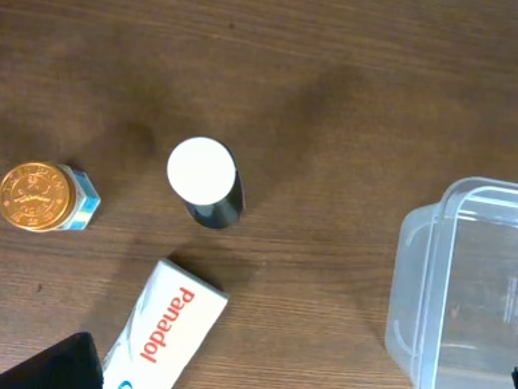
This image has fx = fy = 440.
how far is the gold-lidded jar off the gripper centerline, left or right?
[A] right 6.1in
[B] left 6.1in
B
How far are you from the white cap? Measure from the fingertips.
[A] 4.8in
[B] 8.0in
A
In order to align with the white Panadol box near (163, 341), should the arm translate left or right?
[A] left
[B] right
A
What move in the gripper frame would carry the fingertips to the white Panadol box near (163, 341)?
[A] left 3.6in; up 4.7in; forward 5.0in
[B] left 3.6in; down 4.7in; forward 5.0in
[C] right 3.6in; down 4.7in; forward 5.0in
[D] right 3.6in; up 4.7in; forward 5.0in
B
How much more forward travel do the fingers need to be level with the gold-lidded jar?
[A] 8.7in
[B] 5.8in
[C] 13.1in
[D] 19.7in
B
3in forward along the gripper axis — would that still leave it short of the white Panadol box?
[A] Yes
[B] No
A
